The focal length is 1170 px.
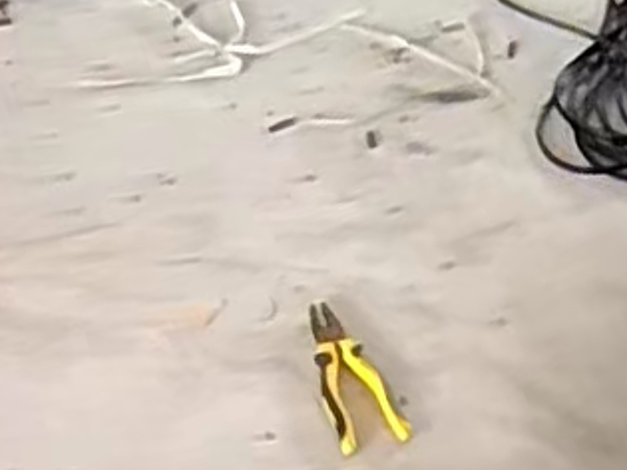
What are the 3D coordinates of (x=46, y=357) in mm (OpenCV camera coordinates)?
(-273, 125, 1199)

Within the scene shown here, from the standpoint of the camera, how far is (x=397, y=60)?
162.9 centimetres

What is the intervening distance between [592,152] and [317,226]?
15.80 inches

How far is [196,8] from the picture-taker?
1660 millimetres

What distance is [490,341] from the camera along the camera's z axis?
4.260 ft

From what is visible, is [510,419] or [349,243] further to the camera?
[349,243]

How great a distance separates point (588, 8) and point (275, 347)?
79.5 centimetres

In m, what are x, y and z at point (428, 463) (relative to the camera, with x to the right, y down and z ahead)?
(0.113, 0.222, 1.156)

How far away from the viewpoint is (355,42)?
1.635 m

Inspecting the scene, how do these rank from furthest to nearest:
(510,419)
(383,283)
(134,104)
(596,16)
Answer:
(596,16), (134,104), (383,283), (510,419)

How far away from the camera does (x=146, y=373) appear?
120.3cm

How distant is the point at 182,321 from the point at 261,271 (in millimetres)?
119

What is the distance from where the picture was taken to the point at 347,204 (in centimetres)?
142.8

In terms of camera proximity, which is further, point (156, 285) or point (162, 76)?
point (162, 76)

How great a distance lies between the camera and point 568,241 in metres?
1.426

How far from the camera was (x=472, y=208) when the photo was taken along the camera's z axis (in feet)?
4.775

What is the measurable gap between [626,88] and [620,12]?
17.7 centimetres

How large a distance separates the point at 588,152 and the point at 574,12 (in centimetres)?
29.0

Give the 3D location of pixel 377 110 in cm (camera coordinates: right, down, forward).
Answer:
(8.5, -16.6, 155.1)

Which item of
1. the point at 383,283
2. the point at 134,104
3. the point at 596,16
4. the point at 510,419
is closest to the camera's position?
the point at 510,419

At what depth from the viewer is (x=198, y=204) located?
1.384 metres

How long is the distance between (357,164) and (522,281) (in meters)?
0.260

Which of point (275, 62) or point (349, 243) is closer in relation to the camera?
point (349, 243)
